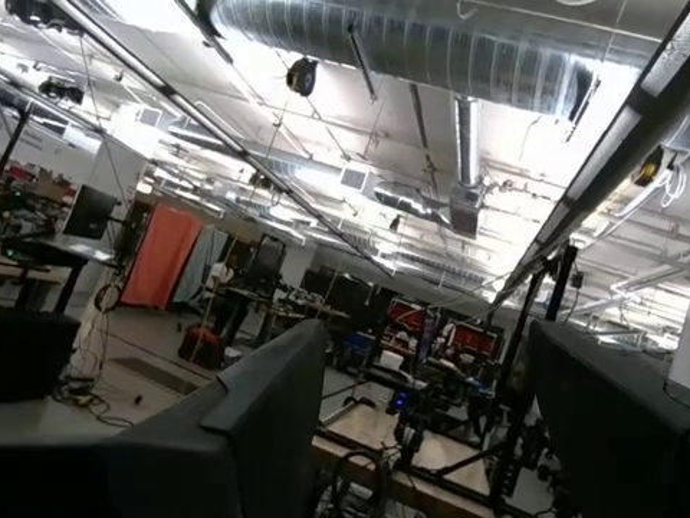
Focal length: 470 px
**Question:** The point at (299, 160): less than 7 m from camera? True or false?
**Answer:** True.

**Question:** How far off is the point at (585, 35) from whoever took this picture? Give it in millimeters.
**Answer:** About 1965 mm from the camera.

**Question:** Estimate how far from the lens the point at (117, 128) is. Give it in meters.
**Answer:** Around 5.426 m.

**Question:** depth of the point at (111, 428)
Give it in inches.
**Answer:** Approximately 130.5 in.

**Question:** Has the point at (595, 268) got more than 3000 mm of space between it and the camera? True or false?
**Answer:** True.

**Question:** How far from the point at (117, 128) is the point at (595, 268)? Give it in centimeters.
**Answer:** Roughly 573.8 cm.

